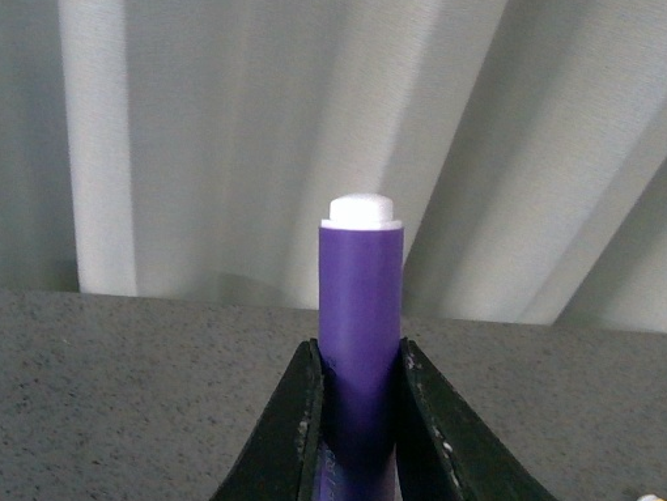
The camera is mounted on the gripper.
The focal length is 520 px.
Q1. Which is farther away in this picture, the point at x=109, y=234 or the point at x=377, y=366?
A1. The point at x=109, y=234.

Q2. From the camera's point of view, is the point at x=501, y=243 more than 71 cm away?
A2. No.

Q3. Okay, the point at x=385, y=466 versus the point at x=543, y=479: which one's closer to the camera?
A3. The point at x=385, y=466.

Q4. Could you estimate how far the point at x=311, y=441 is from the camera?
A4. 7.1 cm.

Q5. Determine the distance from the point at x=109, y=234 to the point at x=501, y=243.
A5. 28.0 cm.

Q6. Estimate the camera's range to the point at x=648, y=41.
A6. 30.6 cm.

